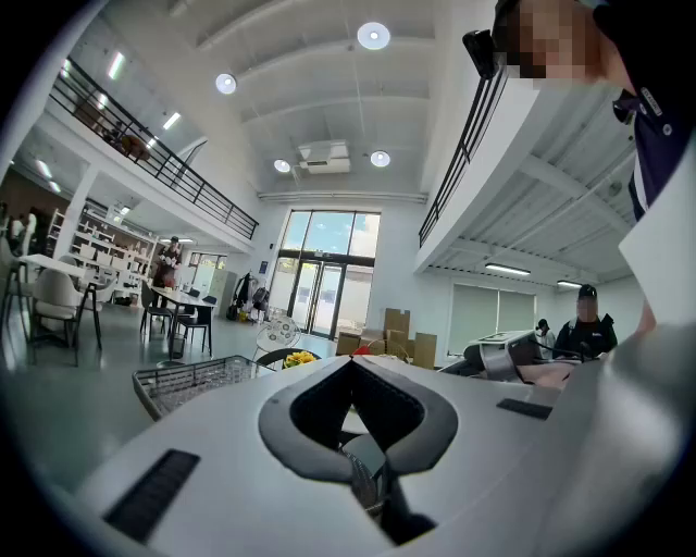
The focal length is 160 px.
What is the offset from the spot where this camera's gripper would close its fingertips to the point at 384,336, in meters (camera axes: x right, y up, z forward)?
(0.829, -1.401, 3.698)

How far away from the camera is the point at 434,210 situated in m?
3.308

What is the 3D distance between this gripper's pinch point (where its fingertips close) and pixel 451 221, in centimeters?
248.6

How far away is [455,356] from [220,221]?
7.546m

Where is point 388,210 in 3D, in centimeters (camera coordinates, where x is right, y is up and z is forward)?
(123.8, 212.5, 495.5)

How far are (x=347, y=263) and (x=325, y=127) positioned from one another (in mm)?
4000

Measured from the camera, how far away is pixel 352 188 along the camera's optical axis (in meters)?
4.834

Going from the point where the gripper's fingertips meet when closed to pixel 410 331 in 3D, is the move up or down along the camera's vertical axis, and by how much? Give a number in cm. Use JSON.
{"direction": "down", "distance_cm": 140.1}

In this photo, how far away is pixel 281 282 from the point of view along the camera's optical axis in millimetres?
5262

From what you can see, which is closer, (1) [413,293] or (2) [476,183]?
(2) [476,183]

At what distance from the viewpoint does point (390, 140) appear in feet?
11.506

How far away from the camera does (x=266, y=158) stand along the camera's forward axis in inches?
182.07

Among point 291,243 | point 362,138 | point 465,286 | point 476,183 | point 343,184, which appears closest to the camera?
point 476,183

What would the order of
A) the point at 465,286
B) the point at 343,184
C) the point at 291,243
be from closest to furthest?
1. the point at 465,286
2. the point at 343,184
3. the point at 291,243

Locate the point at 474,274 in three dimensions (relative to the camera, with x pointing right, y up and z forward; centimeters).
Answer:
(365.2, 6.6, 413.9)

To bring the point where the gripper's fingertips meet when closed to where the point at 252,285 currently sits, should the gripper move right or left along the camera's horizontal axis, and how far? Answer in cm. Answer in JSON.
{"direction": "left", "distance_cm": 293.0}

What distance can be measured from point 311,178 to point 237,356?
231.02 inches

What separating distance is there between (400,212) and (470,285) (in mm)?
3045

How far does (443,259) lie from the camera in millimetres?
3630

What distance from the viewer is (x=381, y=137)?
3479mm

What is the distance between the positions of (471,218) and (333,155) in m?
4.051

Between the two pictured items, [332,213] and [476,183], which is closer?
[476,183]

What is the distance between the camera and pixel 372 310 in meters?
4.393

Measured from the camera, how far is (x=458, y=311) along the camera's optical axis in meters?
4.057

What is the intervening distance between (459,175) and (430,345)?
386.7 centimetres

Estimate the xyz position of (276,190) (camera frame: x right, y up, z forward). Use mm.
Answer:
(-2739, 3227, 5443)

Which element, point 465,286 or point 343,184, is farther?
point 343,184
